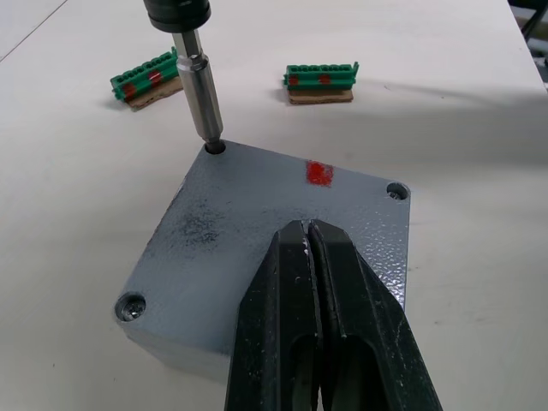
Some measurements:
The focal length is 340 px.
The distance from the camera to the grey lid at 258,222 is 10.3 cm.
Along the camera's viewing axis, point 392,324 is 6.1 cm out.
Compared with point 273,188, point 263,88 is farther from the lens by 11.5 cm.
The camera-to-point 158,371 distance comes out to 12.1 cm.
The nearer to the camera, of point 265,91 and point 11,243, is point 11,243.
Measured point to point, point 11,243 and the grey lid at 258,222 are 12.5 cm apart.
